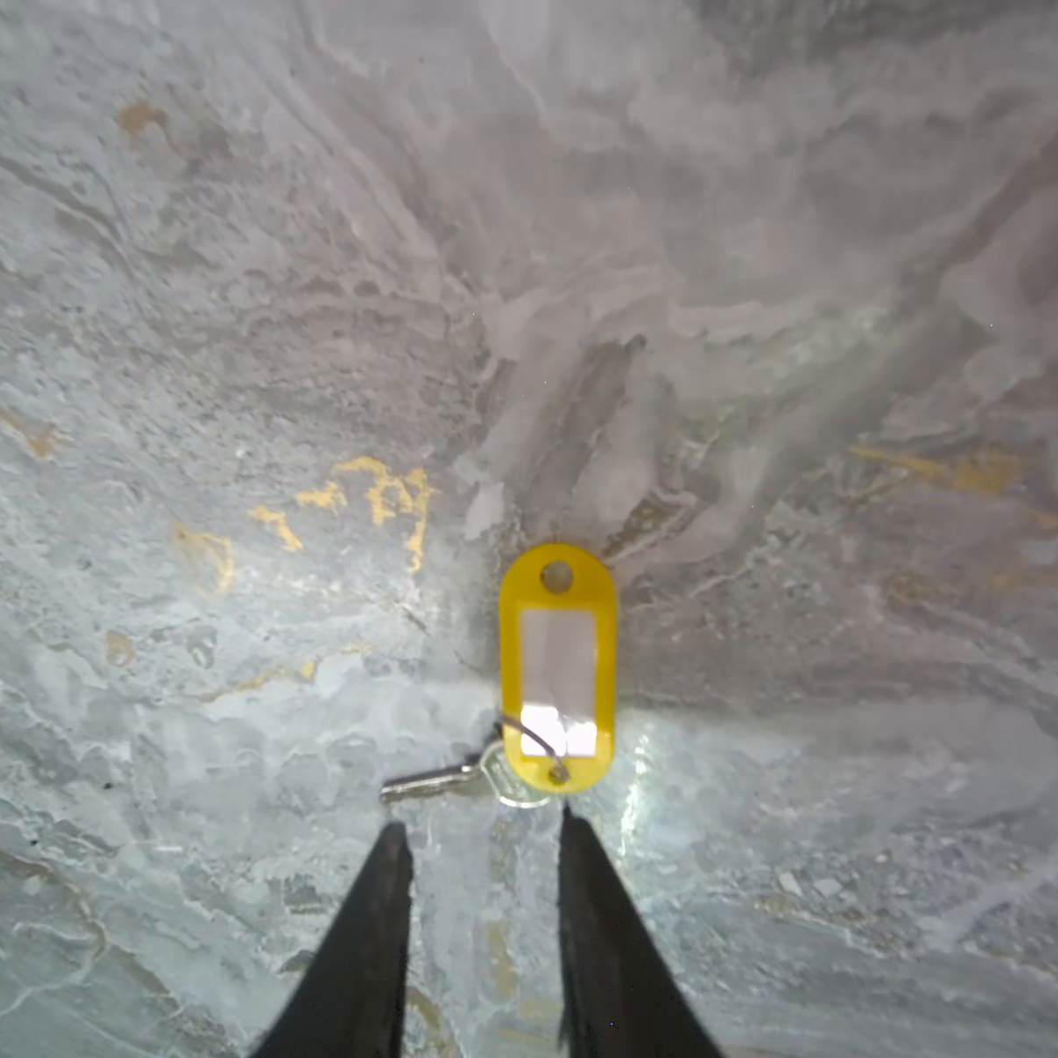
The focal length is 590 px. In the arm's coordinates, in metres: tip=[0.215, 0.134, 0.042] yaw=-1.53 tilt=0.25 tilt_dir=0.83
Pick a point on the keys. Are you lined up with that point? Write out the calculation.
Keys: at (558, 697)
Spot straight below the gripper: (504, 727)
Gap right in the image ≈ 0.011 m
Gap up in the image ≈ 0.008 m
Image right, in the arm's axes = (cos(yaw), sin(yaw)) = (cos(-1.53), sin(-1.53)) = (0.041, -0.999)
Image up, in the arm's axes = (-sin(yaw), cos(yaw)) = (0.999, 0.041)
Move = gap right × image right + gap up × image up = 0.011 × (0.041, -0.999) + 0.008 × (0.999, 0.041) = (0.008, -0.011) m
New position = tip + move = (0.215, 0.134) + (0.008, -0.011) = (0.223, 0.123) m
Length of the move = √(0.008² + (-0.011)²) = 0.014 m
Lined up (within 0.02 m)? 0.014 < 0.02, so yes
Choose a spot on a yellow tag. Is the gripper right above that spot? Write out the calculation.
Yellow tag: at (558, 631)
Spot straight below the gripper: (504, 727)
Gap right in the image ≈ 0.011 m
Gap up in the image ≈ 0.022 m
Image right, in the arm's axes = (cos(yaw), sin(yaw)) = (cos(-1.53), sin(-1.53)) = (0.041, -0.999)
Image up, in the arm's axes = (-sin(yaw), cos(yaw)) = (0.999, 0.041)
Move = gap right × image right + gap up × image up = 0.011 × (0.041, -0.999) + 0.022 × (0.999, 0.041) = (0.022, -0.010) m
New position = tip + move = (0.215, 0.134) + (0.022, -0.010) = (0.237, 0.124) m
Length of the move = √(0.022² + (-0.010)²) = 0.024 m
Lined up (within 0.02 m)? 0.024 ≥ 0.02, so no
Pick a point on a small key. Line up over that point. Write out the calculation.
Small key: at (430, 781)
Spot straight below the gripper: (504, 727)
Gap right in the image ≈ -0.017 m
Gap up in the image ≈ -0.016 m
Image right, in the arm's axes = (cos(yaw), sin(yaw)) = (cos(-1.53), sin(-1.53)) = (0.041, -0.999)
Image up, in the arm's axes = (-sin(yaw), cos(yaw)) = (0.999, 0.041)
Move = gap right × image right + gap up × image up = -0.017 × (0.041, -0.999) + (-0.016) × (0.999, 0.041) = (-0.017, 0.016) m
New position = tip + move = (0.215, 0.134) + (-0.017, 0.016) = (0.198, 0.150) m
Length of the move = √((-0.017)² + 0.016²) = 0.023 m
Lined up before the move (within 0.02 m)? 0.023 ≥ 0.02, so no
